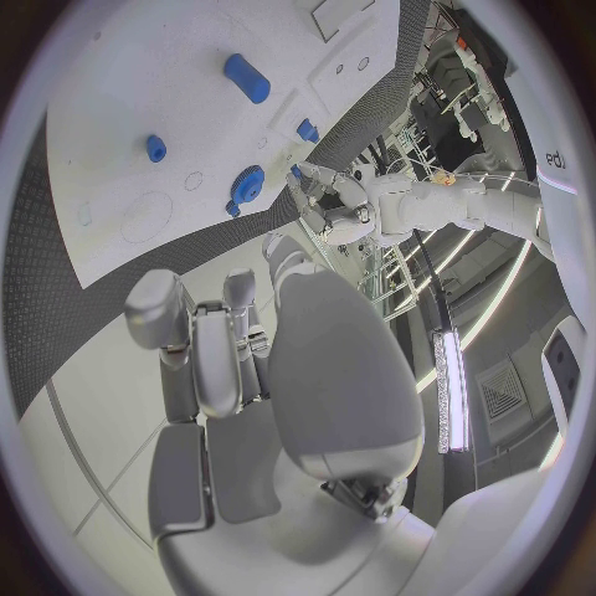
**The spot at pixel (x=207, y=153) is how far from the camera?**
143 millimetres.

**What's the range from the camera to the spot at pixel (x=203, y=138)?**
123 millimetres.

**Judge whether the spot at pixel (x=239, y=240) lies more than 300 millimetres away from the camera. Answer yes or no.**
Yes.

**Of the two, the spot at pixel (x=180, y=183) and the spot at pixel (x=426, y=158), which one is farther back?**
The spot at pixel (x=426, y=158).

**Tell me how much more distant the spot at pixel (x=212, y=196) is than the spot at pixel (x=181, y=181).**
66 millimetres.

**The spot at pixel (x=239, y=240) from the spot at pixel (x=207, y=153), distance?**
304 millimetres.

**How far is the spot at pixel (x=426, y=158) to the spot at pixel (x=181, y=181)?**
4067 millimetres.

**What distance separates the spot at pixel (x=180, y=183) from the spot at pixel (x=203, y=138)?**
50 millimetres.

